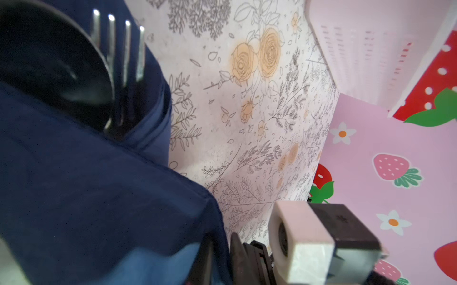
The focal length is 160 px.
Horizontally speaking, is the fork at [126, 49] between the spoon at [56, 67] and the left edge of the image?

no

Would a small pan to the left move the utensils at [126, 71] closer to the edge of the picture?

no

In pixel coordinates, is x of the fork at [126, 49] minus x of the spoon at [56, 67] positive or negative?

positive

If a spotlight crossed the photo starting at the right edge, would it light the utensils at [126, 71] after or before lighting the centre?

after

